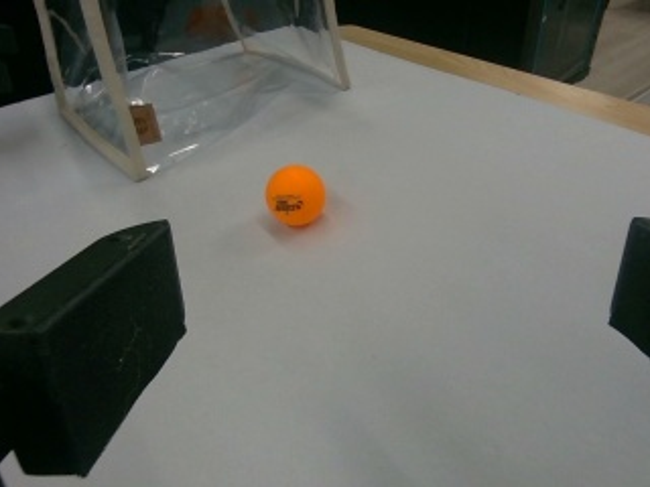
- the orange ball width estimate: 3.6 centimeters.
- depth at the orange ball: 27.9 centimeters.
